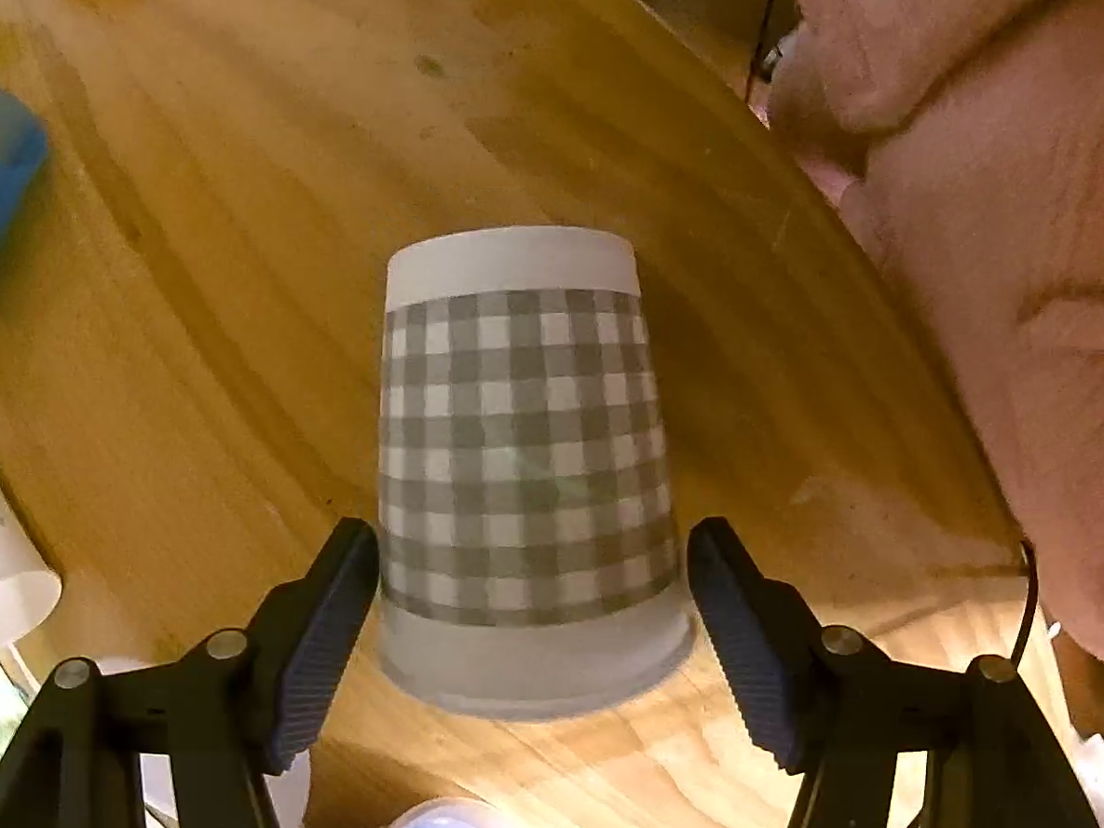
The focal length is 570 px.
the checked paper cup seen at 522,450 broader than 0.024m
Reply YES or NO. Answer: YES.
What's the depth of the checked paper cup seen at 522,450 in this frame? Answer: Approximately 8.7cm.
